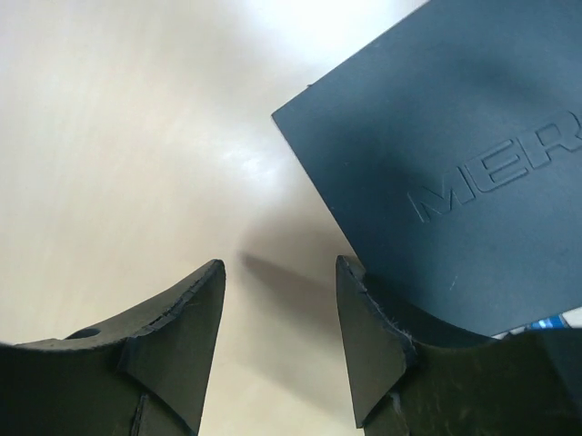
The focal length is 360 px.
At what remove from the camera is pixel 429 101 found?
0.112 metres

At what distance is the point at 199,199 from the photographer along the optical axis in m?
0.157

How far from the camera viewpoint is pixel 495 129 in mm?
109

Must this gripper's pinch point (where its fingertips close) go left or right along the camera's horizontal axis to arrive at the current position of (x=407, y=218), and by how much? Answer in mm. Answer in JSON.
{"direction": "right", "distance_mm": 45}

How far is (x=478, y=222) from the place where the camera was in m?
0.120

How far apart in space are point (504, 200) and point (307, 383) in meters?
0.119

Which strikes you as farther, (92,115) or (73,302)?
(73,302)

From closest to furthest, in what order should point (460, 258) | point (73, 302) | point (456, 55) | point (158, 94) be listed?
point (456, 55) < point (460, 258) < point (158, 94) < point (73, 302)

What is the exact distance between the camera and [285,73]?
5.23 inches

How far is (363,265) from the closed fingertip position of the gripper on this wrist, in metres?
0.035

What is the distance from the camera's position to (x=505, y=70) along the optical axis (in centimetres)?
10.2

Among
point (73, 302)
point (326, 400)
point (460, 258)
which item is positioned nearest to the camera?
point (460, 258)

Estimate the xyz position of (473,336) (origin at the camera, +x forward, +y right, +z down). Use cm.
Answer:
(7.2, 3.7, 2.4)

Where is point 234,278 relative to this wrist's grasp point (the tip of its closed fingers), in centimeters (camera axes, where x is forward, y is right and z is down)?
(1.5, -2.2, 0.7)

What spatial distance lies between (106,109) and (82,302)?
4.16 inches

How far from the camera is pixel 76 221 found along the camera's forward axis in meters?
0.178

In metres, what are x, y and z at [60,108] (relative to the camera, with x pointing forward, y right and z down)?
(0.162, -0.106, -0.051)

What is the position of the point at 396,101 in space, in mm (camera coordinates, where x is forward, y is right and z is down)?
(115, 33, -38)

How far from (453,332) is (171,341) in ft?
0.203

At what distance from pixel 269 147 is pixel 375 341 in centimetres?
8.8

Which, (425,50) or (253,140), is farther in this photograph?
(253,140)

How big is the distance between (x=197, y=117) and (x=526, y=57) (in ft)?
0.377

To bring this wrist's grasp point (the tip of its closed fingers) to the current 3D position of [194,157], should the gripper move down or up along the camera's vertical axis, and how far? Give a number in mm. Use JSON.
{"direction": "up", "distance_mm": 46}

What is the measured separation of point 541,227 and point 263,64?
4.45 inches

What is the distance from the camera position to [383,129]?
11.8 centimetres

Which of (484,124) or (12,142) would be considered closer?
(484,124)

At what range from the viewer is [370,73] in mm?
113
